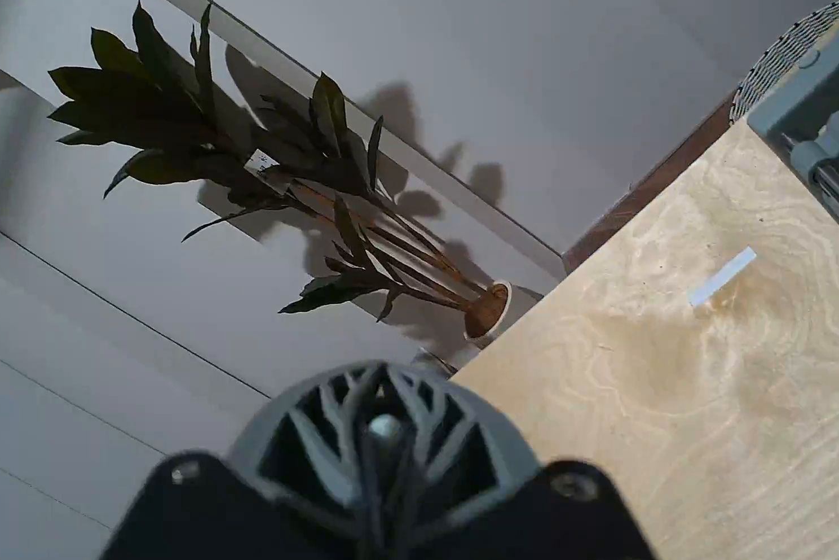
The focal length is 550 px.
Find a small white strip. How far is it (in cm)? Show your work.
Location: (736, 266)
Opposite edges: (689, 304), (754, 252)
Apparent span = √((754 − 689)² + (304 − 252)²) = 83 px
True span ≈ 4.5 cm
Depth = focal length × true span ÷ apparent span = 550 × 4.5 ÷ 83 = 29.8 cm
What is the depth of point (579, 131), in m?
1.677
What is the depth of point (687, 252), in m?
0.320
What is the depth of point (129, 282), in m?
2.134
